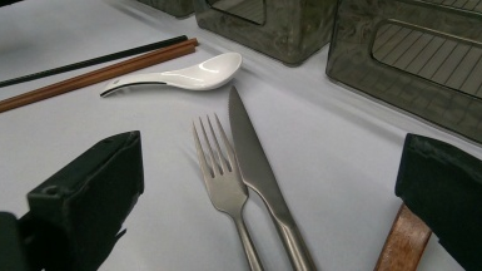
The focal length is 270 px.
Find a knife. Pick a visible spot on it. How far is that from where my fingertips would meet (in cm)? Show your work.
Where the fingertips would meet: at (262, 136), depth ~ 11.2 cm
Knife: at (256, 167), depth ~ 17.3 cm
Forward = object depth - fingertip depth = 17.3 - 11.2 = 6.1 cm
Right of the fingertips ~ 0.0 cm
Down from the fingertips ~ 2.3 cm
Straight-line distance = sqrt(forward**2 + right**2 + down**2) = sqrt(6.1**2 + 0.0**2 + 2.3**2) = 6.5 cm
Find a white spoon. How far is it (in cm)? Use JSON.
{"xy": [205, 75], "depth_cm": 23.2}
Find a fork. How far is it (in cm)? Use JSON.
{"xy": [224, 183], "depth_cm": 16.9}
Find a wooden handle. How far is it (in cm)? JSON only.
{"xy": [408, 236], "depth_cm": 12.8}
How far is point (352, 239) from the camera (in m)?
0.140
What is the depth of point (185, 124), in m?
0.211
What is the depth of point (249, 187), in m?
0.166
